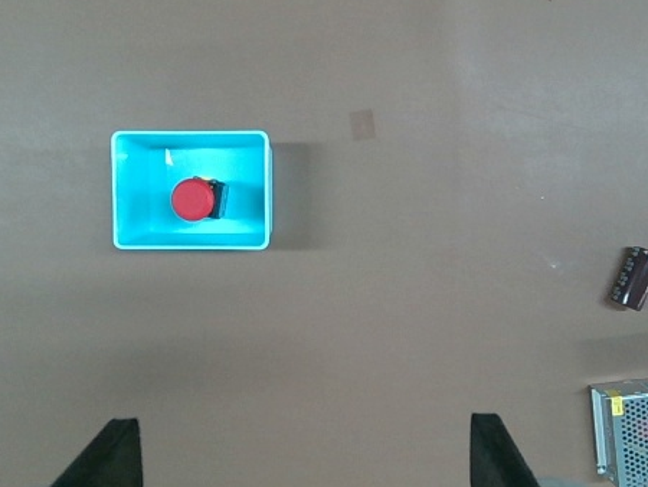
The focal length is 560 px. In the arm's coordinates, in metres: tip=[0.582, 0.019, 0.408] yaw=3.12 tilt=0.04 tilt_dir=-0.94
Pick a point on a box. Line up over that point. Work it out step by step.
Box: at (246, 192)
Going straight down, the gripper lands at: (345, 255)
Offset right in the image ≈ -0.100 m
Offset up in the image ≈ 0.067 m
Image right, in the arm's axes = (cos(yaw), sin(yaw)) = (cos(3.12), sin(3.12)) = (-1.000, 0.022)
Image up, in the arm's axes = (-sin(yaw), cos(yaw)) = (-0.022, -1.000)
Move = offset right × image right + offset up × image up = -0.100 × (-1.000, 0.022) + 0.067 × (-0.022, -1.000) = (0.099, -0.069) m
New position = tip + move = (0.582, 0.019) + (0.099, -0.069) = (0.681, -0.050) m
Distance to move = √(0.099² + (-0.069)²) = 0.121 m
Lined up before moving (within 0.02 m)? 0.121 ≥ 0.02, so no
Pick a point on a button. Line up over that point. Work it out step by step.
Button: at (192, 200)
Going straight down, the gripper lands at: (345, 255)
Offset right in the image ≈ -0.134 m
Offset up in the image ≈ 0.061 m
Image right, in the arm's axes = (cos(yaw), sin(yaw)) = (cos(3.12), sin(3.12)) = (-1.000, 0.022)
Image up, in the arm's axes = (-sin(yaw), cos(yaw)) = (-0.022, -1.000)
Move = offset right × image right + offset up × image up = -0.134 × (-1.000, 0.022) + 0.061 × (-0.022, -1.000) = (0.133, -0.064) m
New position = tip + move = (0.582, 0.019) + (0.133, -0.064) = (0.715, -0.045) m
Distance to move = √(0.133² + (-0.064)²) = 0.148 m
Lined up before moving (within 0.02 m)? 0.148 ≥ 0.02, so no
